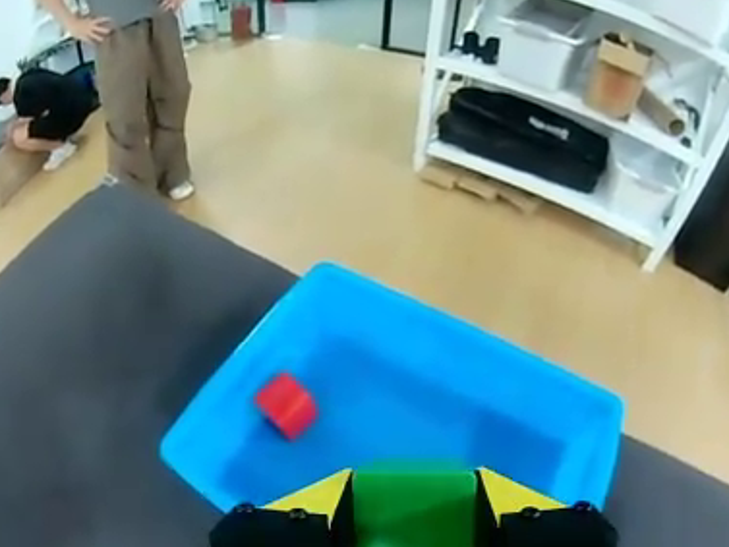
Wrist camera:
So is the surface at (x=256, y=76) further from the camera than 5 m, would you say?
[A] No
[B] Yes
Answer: A
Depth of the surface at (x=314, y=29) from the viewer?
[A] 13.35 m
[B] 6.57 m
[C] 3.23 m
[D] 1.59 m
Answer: C
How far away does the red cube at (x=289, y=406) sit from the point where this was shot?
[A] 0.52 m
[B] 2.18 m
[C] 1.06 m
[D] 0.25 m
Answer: D
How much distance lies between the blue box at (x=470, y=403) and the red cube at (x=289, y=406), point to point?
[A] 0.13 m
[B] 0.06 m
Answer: A
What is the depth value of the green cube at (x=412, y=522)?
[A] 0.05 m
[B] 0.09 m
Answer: B
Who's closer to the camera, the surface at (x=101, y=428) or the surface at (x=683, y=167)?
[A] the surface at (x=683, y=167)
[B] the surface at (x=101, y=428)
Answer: B
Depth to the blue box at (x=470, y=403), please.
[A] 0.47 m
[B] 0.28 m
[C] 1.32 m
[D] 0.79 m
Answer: B
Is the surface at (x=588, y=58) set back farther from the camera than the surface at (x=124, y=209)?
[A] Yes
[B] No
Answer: A
